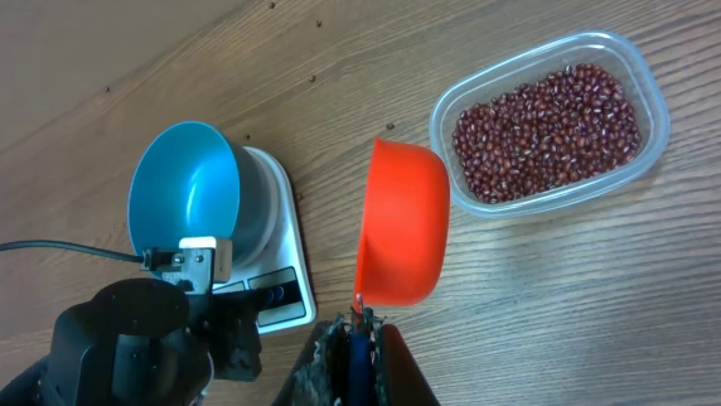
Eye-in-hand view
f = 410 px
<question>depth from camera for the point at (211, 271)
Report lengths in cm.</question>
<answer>35.4</answer>
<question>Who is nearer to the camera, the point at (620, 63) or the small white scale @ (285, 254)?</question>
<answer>point at (620, 63)</answer>
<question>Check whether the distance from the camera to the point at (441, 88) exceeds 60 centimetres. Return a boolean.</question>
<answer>false</answer>
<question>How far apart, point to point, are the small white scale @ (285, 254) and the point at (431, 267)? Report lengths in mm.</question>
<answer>356</answer>
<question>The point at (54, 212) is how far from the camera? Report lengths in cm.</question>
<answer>71.8</answer>
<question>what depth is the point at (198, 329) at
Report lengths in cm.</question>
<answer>35.1</answer>
